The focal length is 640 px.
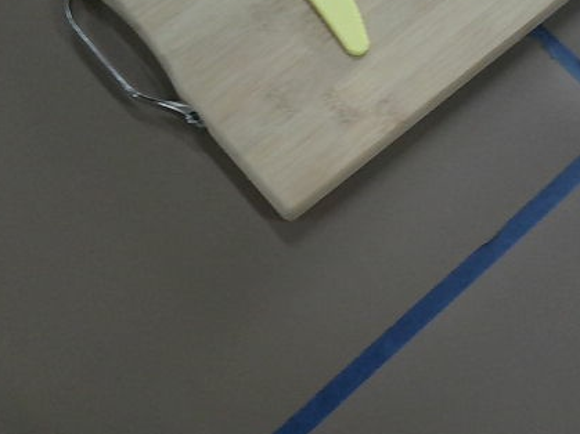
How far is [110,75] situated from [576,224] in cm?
23.4

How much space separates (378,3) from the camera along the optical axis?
0.305 m

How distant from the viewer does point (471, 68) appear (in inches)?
11.77

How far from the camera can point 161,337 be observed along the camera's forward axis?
28.5 cm

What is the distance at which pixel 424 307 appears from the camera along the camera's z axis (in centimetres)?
28.8

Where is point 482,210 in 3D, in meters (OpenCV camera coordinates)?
(0.090, -0.003, 0.299)

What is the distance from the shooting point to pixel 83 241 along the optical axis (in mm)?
295

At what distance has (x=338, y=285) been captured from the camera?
29.1 cm

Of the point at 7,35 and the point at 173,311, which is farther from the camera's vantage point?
the point at 7,35

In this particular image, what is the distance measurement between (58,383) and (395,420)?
0.145 m

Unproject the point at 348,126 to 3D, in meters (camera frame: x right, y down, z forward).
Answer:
(0.026, -0.041, 0.291)

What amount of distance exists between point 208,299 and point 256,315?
23 millimetres

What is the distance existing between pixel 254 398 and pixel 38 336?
0.098 metres

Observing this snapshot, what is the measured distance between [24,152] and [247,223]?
110 millimetres

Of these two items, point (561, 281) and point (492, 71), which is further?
point (492, 71)

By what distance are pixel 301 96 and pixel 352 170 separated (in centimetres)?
4.2

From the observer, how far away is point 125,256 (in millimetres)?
294

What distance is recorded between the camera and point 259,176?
285mm

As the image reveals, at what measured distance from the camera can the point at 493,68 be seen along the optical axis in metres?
0.317

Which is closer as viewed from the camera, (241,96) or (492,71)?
(241,96)

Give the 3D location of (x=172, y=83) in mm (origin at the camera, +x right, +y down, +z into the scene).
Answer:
(-55, -62, 301)
